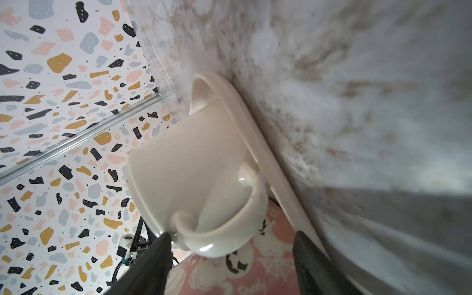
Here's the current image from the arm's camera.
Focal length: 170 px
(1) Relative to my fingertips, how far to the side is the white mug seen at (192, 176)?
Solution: left: 2.4cm
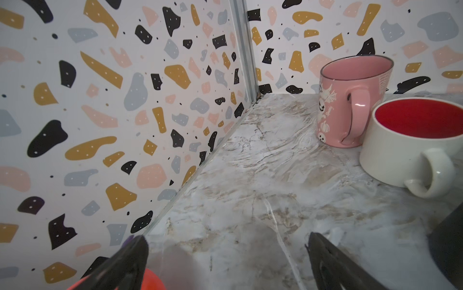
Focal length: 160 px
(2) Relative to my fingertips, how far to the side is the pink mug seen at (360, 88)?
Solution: right: 17.1cm
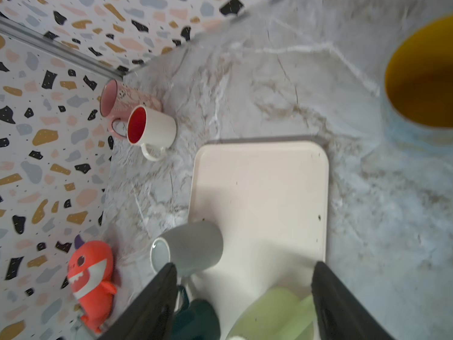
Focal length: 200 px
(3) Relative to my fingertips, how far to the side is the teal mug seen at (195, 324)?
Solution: left: 8.2cm
